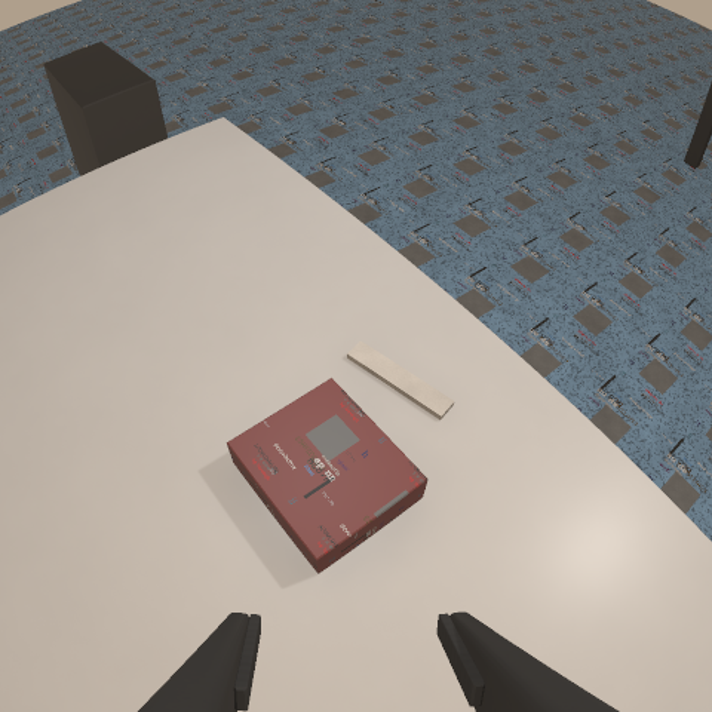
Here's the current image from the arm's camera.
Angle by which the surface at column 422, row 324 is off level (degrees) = 0
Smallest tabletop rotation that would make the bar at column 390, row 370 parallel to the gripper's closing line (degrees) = 42
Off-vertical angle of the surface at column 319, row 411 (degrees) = 90
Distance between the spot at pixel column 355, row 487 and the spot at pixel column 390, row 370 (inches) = 4
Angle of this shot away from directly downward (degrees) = 38
